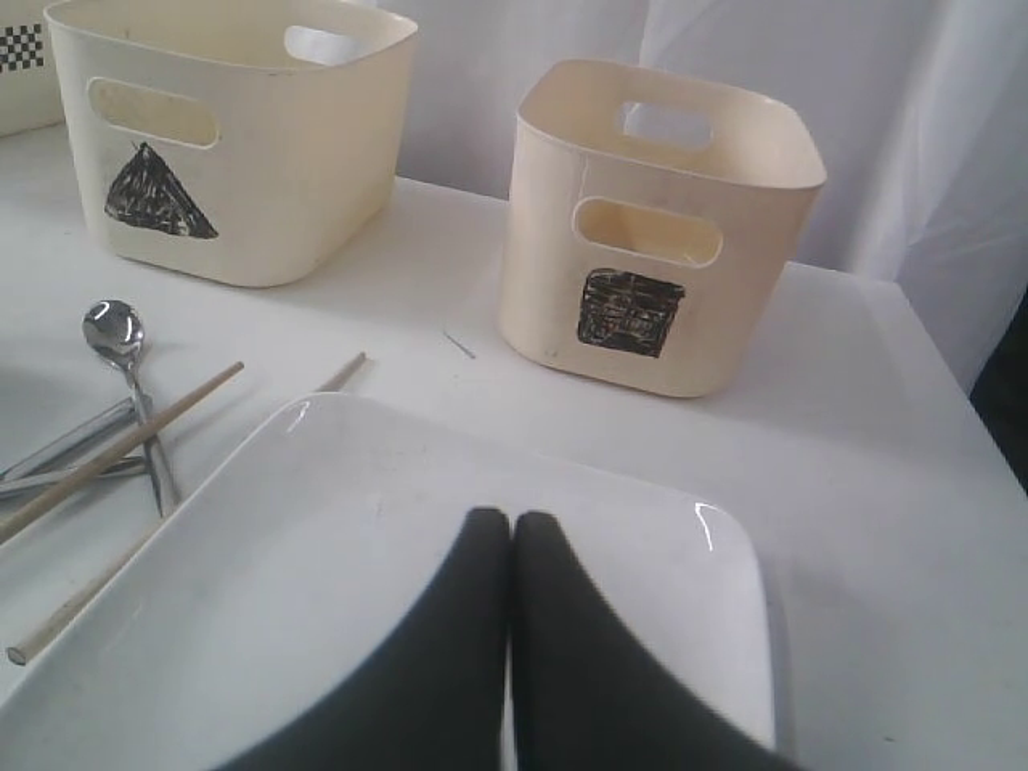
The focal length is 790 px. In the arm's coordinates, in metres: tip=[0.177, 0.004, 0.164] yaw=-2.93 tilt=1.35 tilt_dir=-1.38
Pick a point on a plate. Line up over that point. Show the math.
Plate: at (323, 548)
Going straight down, the gripper lands: below the image
Error right in the image ≈ -0.060 m
Error up in the image ≈ 0.155 m
Image right, in the arm's axes = (cos(yaw), sin(yaw)) = (cos(-2.93), sin(-2.93)) = (-0.978, -0.210)
Image up, in the arm's axes = (-sin(yaw), cos(yaw)) = (0.210, -0.978)
Move = error right × image right + error up × image up = -0.060 × (-0.978, -0.210) + 0.155 × (0.210, -0.978) = (0.091, -0.139) m
Goal = tip + move = (0.177, 0.004) + (0.091, -0.139) = (0.268, -0.135) m
Distance to move = √(0.091² + (-0.139)²) = 0.166 m
Already lined up (within 0.02 m)? 0.166 ≥ 0.02, so no
